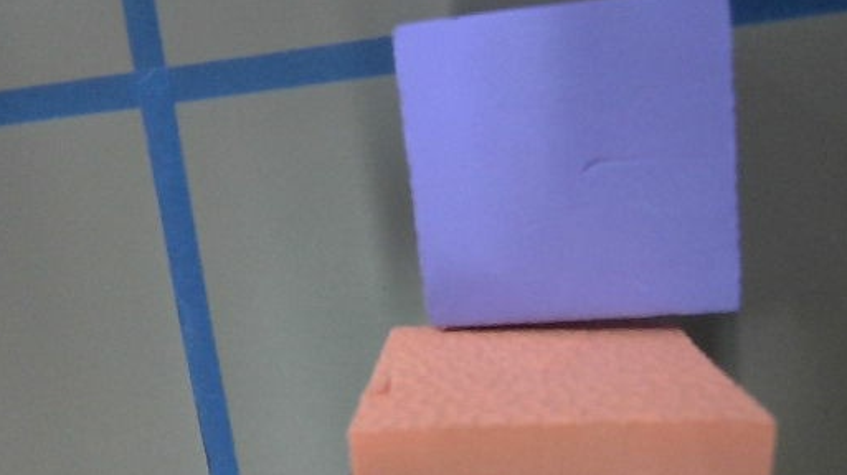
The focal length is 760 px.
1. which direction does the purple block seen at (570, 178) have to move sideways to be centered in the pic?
left
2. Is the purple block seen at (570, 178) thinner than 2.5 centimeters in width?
No.
